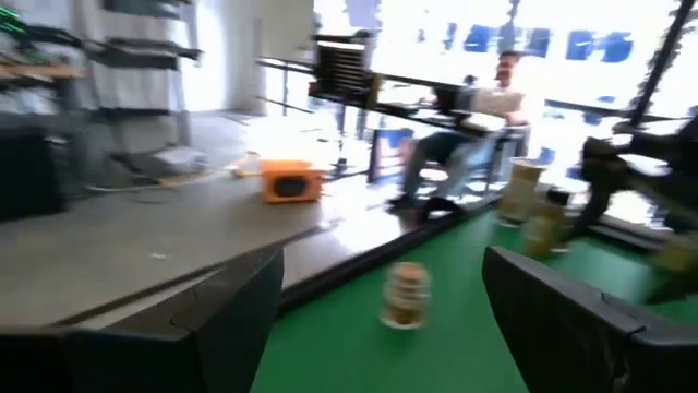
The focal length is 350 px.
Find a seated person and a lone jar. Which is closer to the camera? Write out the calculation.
Seated person: pixel (479, 120), depth ≈ 189.3 cm
Lone jar: pixel (406, 295), depth ≈ 34.2 cm
Depths: 34.2 < 189.3
Answer: lone jar
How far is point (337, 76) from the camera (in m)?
2.35
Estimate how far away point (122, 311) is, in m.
1.42
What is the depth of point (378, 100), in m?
2.24
